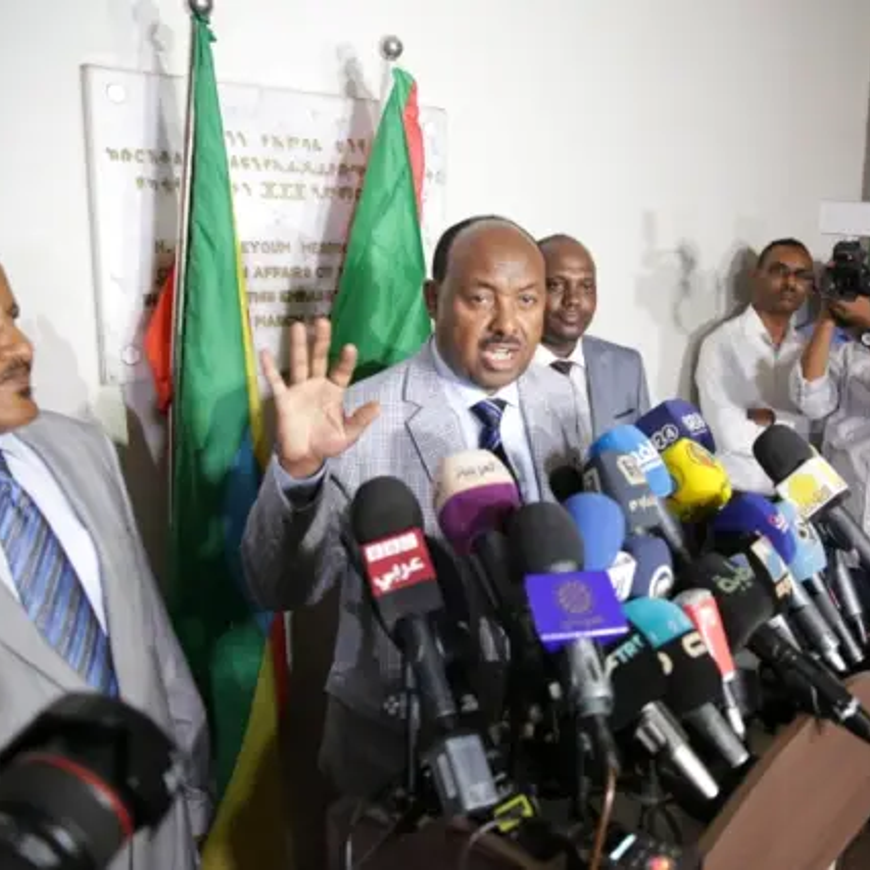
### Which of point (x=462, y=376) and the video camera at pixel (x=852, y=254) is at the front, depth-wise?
point (x=462, y=376)

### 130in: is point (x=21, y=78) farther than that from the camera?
nope

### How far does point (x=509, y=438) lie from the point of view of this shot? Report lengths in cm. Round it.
197cm

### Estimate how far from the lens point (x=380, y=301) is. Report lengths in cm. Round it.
252cm

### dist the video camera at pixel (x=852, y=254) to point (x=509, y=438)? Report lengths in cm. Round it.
140cm

